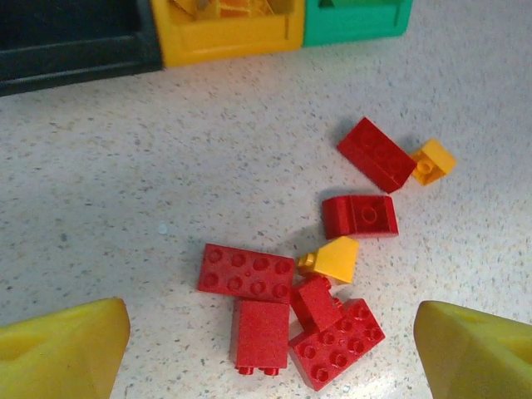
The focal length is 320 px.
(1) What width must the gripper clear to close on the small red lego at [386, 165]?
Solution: 37 millimeters.
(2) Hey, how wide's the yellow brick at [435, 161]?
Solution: 35 millimeters.
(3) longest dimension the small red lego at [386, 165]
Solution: 62 millimeters.
